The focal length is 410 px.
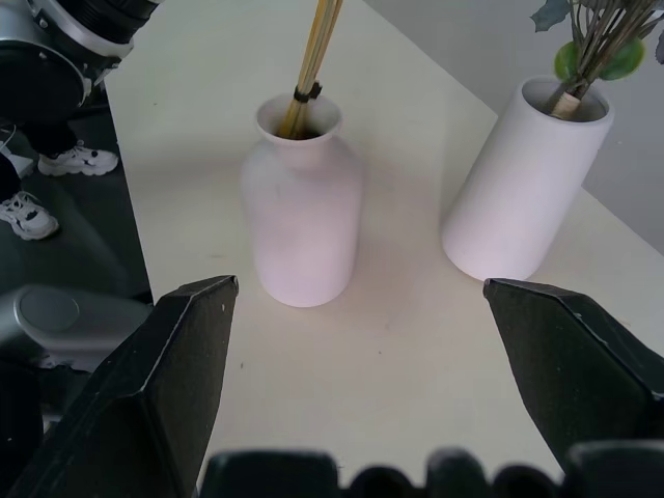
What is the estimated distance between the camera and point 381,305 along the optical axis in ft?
1.005

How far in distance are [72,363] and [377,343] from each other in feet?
1.138

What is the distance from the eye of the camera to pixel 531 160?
241 mm

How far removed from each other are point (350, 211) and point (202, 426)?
179 millimetres

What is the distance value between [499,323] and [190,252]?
273mm

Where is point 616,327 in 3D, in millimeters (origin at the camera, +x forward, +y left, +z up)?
(68, -49, -13)

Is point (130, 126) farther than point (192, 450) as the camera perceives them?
Yes

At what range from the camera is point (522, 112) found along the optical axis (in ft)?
0.767

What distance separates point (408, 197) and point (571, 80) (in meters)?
0.162

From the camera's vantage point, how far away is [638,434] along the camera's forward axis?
0.194 feet

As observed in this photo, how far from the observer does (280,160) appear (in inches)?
8.53

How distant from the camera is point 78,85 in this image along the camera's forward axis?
274mm

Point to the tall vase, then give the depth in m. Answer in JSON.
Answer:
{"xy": [525, 187], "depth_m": 0.253}

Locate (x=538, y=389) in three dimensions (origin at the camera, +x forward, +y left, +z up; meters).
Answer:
(0.081, -0.042, -0.028)

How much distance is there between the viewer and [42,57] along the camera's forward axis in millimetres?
253

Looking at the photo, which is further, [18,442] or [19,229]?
[19,229]

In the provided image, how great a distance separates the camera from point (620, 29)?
21.3cm

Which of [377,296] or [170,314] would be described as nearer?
[170,314]
